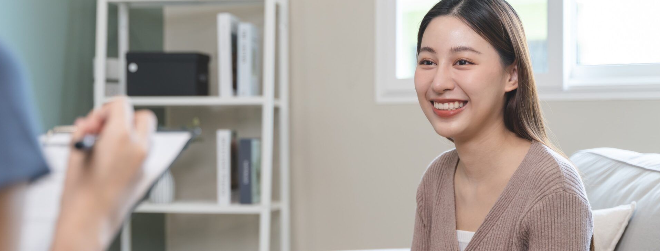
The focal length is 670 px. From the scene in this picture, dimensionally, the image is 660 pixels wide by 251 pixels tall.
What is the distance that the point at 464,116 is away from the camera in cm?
133

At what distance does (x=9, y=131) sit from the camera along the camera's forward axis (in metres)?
0.34

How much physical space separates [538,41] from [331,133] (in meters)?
0.85

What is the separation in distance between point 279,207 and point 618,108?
124 centimetres

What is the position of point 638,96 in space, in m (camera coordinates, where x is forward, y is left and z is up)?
(2.20, -1.00, 0.09)

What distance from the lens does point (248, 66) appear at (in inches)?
95.9

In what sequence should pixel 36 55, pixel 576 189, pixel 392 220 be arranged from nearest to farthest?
pixel 576 189 < pixel 36 55 < pixel 392 220

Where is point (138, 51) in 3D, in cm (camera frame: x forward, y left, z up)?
(274, 79, 31)

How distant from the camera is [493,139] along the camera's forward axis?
53.3 inches

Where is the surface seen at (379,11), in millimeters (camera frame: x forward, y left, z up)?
(2560, -188, 436)

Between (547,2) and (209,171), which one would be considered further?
(209,171)

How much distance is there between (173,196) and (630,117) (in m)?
1.78

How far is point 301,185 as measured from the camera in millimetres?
2707

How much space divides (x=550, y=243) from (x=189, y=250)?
199 cm

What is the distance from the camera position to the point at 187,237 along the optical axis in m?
2.86

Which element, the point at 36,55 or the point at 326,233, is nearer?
the point at 36,55

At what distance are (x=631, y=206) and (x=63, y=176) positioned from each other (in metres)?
1.28

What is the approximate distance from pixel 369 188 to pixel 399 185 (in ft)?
0.40

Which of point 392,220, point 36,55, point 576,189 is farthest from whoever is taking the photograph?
point 392,220

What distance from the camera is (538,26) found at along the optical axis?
7.94 ft

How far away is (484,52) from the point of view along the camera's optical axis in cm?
132

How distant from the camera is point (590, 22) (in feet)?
7.75
